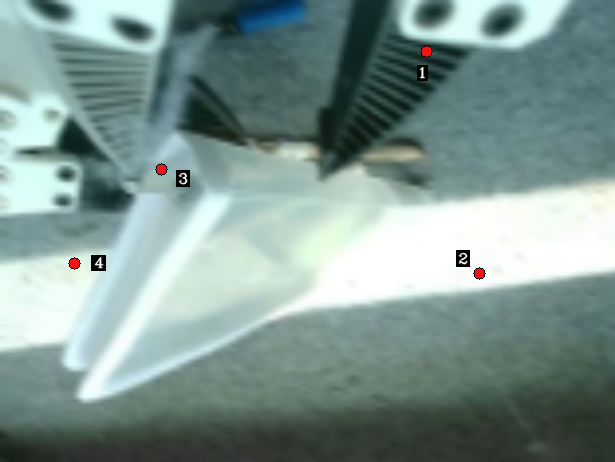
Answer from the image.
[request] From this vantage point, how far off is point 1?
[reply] That's 8.4 centimeters.
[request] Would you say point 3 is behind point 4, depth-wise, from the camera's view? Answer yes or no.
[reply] no
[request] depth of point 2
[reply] Around 33.1 centimeters.
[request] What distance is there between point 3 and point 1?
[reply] Close to 8.9 centimeters.
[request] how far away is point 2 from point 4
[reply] Straight line: 33.1 centimeters.
